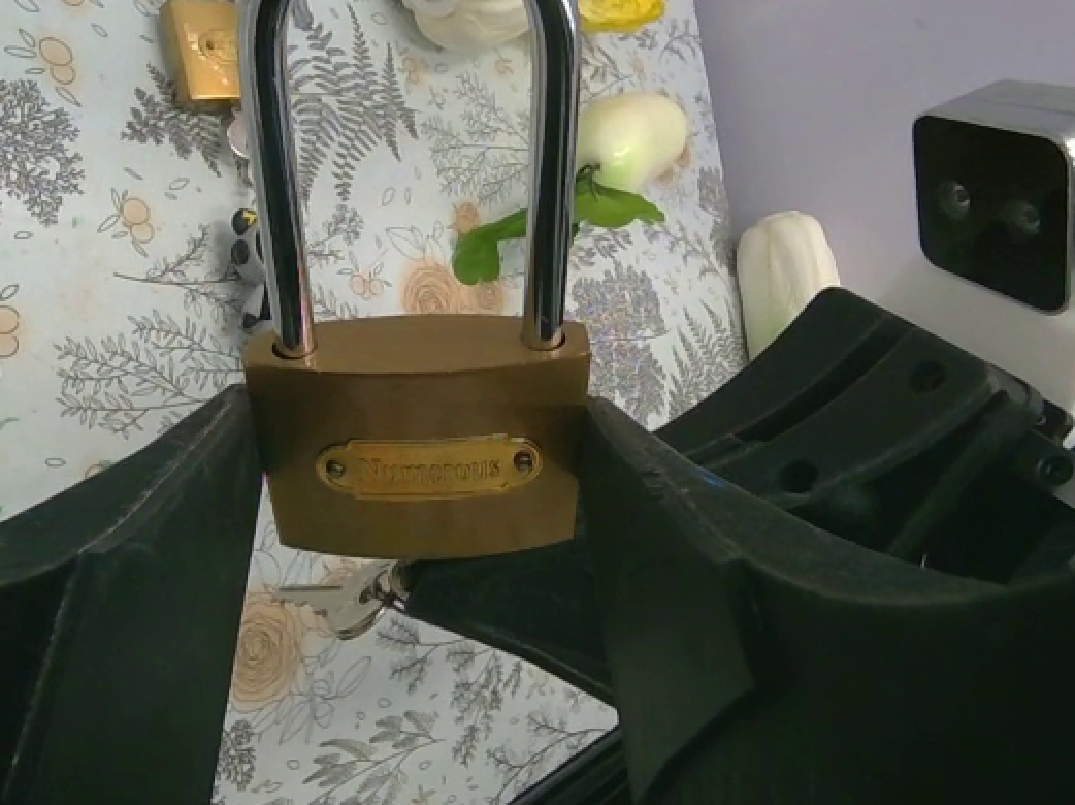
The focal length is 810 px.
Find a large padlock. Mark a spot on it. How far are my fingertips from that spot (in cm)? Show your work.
Where the fingertips would meet: at (422, 415), depth ≈ 14.9 cm
Large padlock: at (419, 434), depth ≈ 13.3 cm
Ahead = object depth − fingertip depth = 13.3 − 14.9 = -1.6 cm
Right of the fingertips ≈ 0.0 cm
Down from the fingertips ≈ 0.1 cm
Total distance = √(ahead² + right² + down²) = √((-1.6)² + 0.0² + 0.1²) = 1.6 cm
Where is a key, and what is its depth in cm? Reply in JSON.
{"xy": [366, 593], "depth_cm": 17.6}
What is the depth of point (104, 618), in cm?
7.7
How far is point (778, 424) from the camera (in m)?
0.177
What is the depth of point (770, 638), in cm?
6.8
